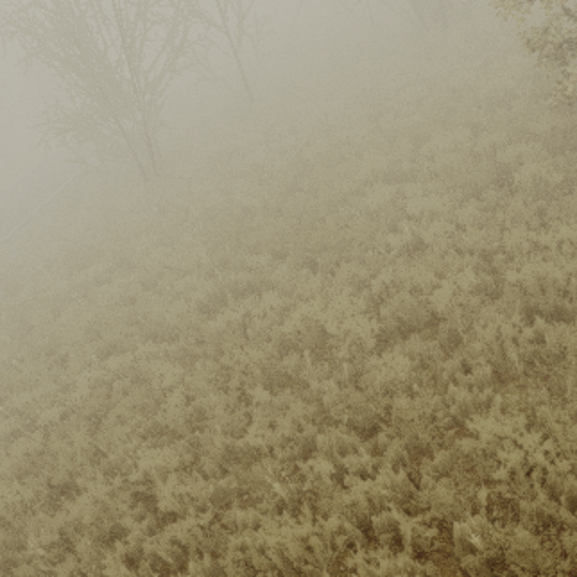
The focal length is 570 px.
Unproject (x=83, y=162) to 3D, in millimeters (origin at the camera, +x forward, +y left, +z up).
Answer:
(16859, 6272, 3816)

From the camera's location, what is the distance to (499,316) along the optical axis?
642cm

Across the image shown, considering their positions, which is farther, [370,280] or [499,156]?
[499,156]

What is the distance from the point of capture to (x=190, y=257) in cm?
1103

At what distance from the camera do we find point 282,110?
1888cm

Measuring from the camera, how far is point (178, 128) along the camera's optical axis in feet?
80.2

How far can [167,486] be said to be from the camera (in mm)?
5594

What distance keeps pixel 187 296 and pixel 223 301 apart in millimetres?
854

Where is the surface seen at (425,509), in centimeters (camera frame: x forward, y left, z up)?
(512, -116, -194)

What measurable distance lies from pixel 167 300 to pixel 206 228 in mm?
3293

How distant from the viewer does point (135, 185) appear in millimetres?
17926

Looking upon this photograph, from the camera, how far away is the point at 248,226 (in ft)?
36.9

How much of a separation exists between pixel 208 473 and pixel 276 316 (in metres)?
2.73

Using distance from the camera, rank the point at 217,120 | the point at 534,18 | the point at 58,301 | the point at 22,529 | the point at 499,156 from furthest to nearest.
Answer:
the point at 217,120 → the point at 534,18 → the point at 58,301 → the point at 499,156 → the point at 22,529

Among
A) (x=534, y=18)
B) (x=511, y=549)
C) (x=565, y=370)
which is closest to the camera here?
(x=511, y=549)

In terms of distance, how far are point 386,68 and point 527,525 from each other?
15.2 meters

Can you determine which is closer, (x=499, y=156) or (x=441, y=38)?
(x=499, y=156)

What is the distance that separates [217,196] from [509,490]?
10.3m

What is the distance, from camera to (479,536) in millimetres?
4308

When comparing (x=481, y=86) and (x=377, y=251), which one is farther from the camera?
(x=481, y=86)

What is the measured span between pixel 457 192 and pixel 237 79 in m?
20.1
